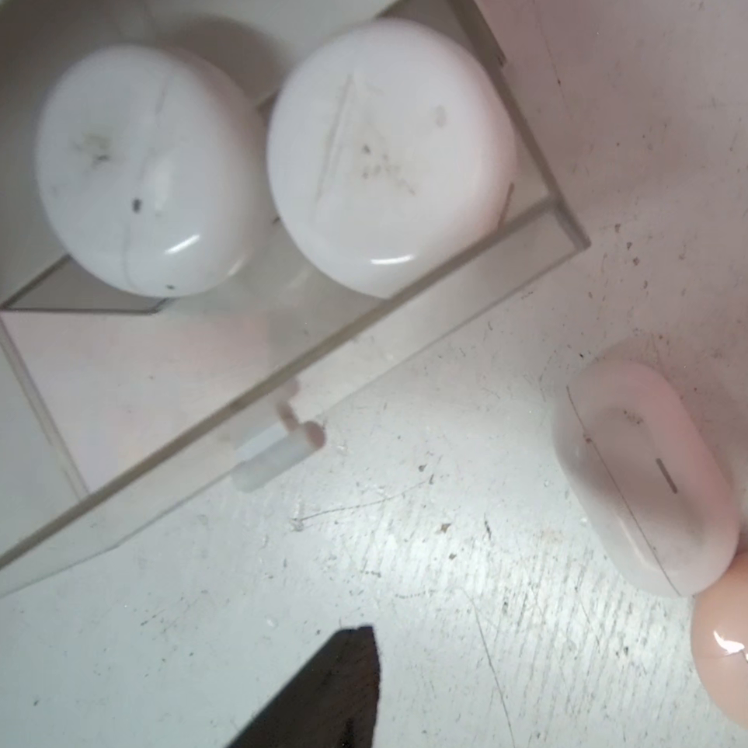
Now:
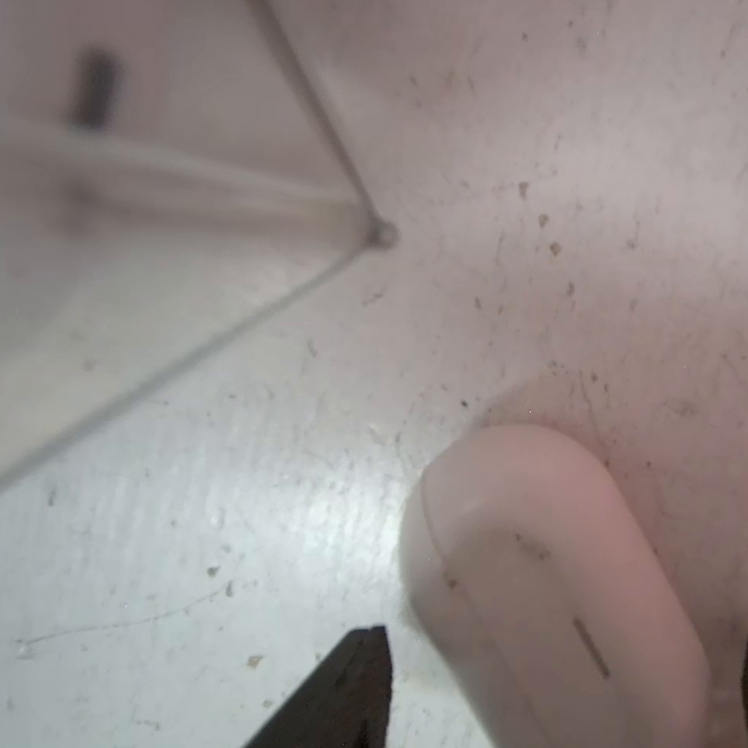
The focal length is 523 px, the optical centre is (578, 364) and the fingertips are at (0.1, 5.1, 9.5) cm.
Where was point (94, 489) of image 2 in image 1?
[351, 418]
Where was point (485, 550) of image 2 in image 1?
[606, 419]
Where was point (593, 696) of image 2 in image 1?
[668, 503]
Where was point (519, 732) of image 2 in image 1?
[625, 528]
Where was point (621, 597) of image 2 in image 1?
[683, 450]
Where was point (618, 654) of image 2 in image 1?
[682, 480]
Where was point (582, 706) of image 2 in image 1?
[662, 510]
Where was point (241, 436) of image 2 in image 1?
[445, 381]
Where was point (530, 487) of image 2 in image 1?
[629, 388]
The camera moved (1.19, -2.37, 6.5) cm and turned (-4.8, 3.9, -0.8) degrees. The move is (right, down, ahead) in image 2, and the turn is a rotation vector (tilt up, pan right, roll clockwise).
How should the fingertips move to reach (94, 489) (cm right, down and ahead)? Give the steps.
Same point in image 1: (351, 418)
Lens distortion: small
Corrected for the turn = (351, 418) rotated by (4.8, -3.9, 0.8) degrees = (308, 372)
Disparity in x = 308 - 94 = 214 px
Pixels from centre = 308 - 578 = -270 px
Depth = (focal length * move right - pixels from centre * move ahead) / disparity = (523 * 1.19 - (-270) * 6.5) / 214 = (622.37 - (-1755)) / 214 = 2377.37 / 214 = 11.1 cm
Right of the camera ≈ -10.3 cm
Down from the camera ≈ 2.5 cm
From the fingertips = (right, down, depth) - fingertips = (-10.3, 2.5, 11.1) - (0.1, 5.1, 9.5) = (-10.4, -2.6, 1.6) cm
Between the fingers? no
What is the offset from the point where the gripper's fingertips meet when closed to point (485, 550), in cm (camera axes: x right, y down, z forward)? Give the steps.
Same point in image 1: (606, 419)
Lens distortion: small
Corrected for the turn = (606, 419) rotated by (4.8, -3.9, 0.8) degrees = (570, 375)
Disparity in y = 375 - 550 = -175 px
Pixels from centre = 375 - 364 = 11 px
Depth = (focal length * move down - pixels from centre * move ahead) / disparity = (523 * (-2.37) - 11 * 6.5) / (-175) = (-1239.51 - 71.5) / (-175) = -1311.01 / (-175) = 7.5 cm
Right of the camera ≈ -1.3 cm
Down from the camera ≈ 2.5 cm
From the fingertips = (right, down, depth) - fingertips = (-1.3, 2.5, 7.5) - (0.1, 5.1, 9.5) = (-1.4, -2.6, -2.0) cm
Between the fingers? no
